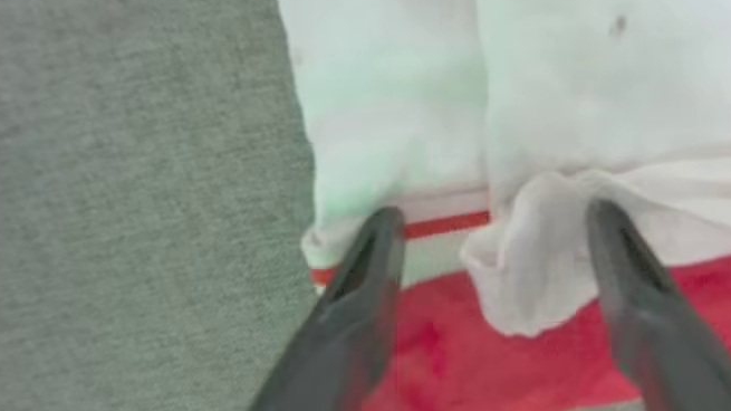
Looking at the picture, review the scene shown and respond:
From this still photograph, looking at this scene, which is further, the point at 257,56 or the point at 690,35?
the point at 257,56

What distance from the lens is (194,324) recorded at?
0.470ft

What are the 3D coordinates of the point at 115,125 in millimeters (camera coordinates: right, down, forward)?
(-50, -17, 127)

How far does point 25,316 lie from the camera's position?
147 millimetres

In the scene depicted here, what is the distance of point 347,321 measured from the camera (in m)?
0.085

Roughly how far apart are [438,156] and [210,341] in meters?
0.073

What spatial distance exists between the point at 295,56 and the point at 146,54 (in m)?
0.034

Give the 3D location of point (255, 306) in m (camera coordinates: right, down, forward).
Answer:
(-0.024, 0.022, 0.139)

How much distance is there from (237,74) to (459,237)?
0.186 feet

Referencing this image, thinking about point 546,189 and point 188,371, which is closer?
point 546,189

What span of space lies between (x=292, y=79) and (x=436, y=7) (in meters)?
0.035

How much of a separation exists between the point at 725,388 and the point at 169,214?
11.3 cm

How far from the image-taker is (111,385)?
0.153 meters

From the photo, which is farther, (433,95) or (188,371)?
(188,371)

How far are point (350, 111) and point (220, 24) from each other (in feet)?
0.107

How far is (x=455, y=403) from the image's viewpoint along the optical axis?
126 mm

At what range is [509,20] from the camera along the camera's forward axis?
96 millimetres

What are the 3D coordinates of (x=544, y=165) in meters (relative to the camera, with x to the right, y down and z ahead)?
(0.035, -0.008, 0.106)

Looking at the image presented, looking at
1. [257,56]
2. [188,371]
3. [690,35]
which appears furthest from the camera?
[188,371]

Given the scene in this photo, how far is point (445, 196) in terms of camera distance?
0.112 meters

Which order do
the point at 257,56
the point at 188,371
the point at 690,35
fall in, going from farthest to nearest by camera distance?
the point at 188,371
the point at 257,56
the point at 690,35

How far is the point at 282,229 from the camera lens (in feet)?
0.425

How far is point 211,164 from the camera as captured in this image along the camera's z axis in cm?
12.7
